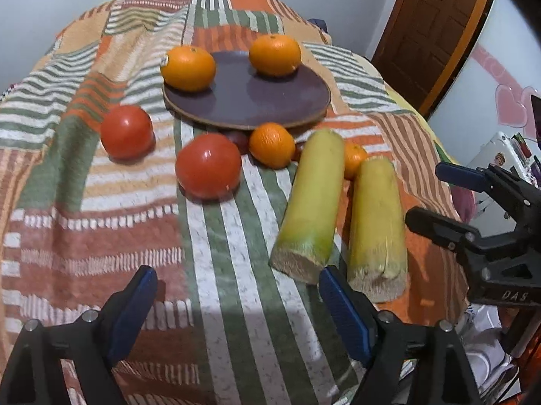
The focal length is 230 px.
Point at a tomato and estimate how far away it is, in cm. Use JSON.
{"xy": [207, 166], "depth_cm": 14.5}
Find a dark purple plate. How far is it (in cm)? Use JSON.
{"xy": [241, 99], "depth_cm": 24.0}
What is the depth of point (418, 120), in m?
0.260
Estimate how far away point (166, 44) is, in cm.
28.9
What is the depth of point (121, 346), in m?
0.063
